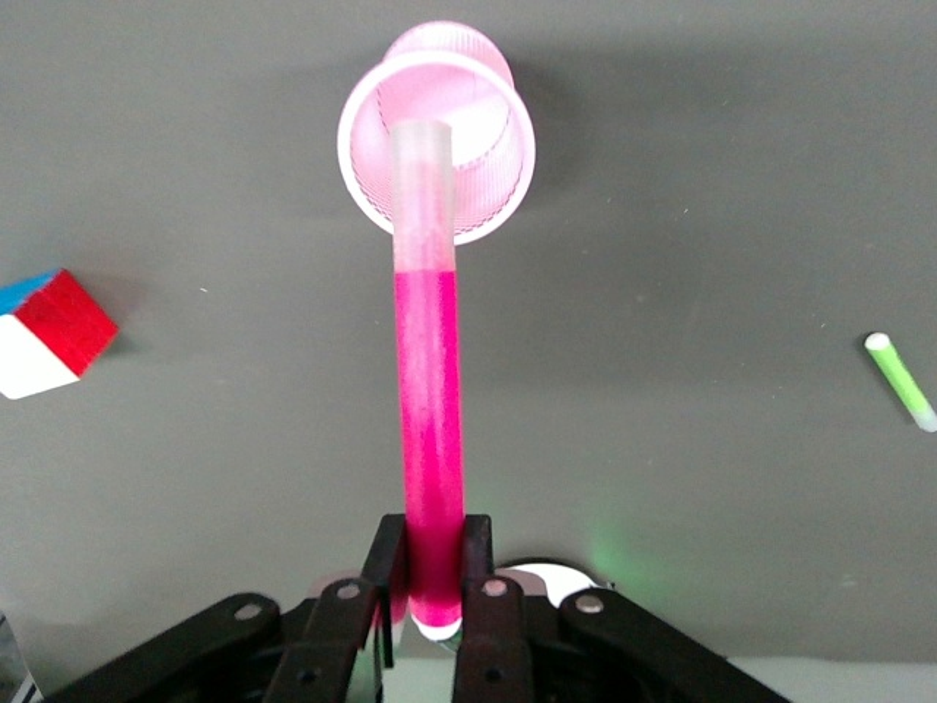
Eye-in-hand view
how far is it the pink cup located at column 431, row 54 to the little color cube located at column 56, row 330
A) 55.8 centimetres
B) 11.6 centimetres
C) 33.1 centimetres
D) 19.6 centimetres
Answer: C
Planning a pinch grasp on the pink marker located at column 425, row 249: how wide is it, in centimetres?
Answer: 1.5 centimetres
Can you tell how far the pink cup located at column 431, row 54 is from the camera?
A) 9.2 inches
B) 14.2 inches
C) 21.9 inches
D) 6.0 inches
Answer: A
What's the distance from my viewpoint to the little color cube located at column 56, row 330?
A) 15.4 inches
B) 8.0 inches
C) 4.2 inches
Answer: A
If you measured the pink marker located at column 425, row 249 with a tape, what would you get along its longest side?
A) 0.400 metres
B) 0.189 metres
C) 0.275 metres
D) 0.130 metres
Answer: D
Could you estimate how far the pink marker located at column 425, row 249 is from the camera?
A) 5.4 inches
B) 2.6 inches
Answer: A
